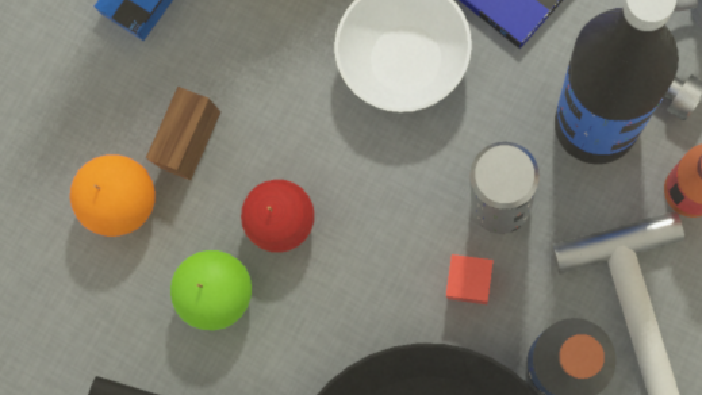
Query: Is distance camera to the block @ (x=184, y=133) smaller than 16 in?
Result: no
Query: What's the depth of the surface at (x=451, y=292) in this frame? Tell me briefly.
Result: 34.4 in.
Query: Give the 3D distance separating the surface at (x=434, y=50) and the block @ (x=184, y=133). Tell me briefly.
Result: Best guess: 9.3 in.
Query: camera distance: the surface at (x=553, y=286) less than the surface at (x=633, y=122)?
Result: no
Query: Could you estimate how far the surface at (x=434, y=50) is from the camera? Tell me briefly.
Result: Close to 37.3 in.
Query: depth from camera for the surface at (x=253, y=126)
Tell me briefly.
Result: 37.8 in, roughly.
